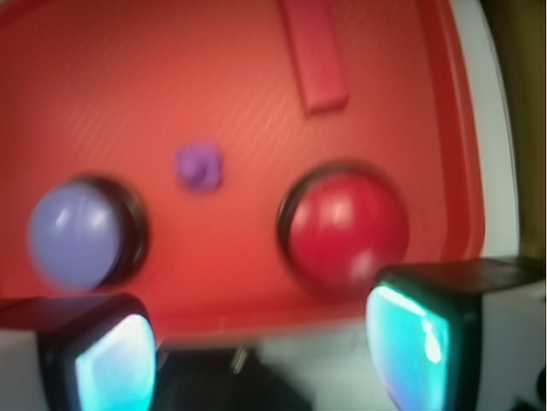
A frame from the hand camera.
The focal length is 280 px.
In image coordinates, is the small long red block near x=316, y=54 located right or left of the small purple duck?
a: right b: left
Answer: a
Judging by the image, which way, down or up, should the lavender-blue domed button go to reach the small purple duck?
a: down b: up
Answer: b
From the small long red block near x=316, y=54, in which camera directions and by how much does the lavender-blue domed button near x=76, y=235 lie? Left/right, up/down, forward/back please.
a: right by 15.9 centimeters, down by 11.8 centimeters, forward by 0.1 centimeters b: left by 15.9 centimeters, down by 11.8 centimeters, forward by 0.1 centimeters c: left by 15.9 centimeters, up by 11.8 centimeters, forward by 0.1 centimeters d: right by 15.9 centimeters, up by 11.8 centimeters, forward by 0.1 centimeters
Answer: b
